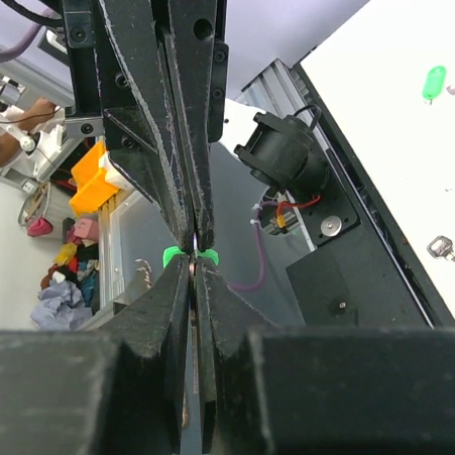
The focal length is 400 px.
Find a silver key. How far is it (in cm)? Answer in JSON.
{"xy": [440, 247], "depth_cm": 43.3}
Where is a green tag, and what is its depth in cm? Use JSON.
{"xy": [436, 79], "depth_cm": 50.8}
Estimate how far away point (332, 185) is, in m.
0.555
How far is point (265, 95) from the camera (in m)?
0.741
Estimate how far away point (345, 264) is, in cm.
50.3
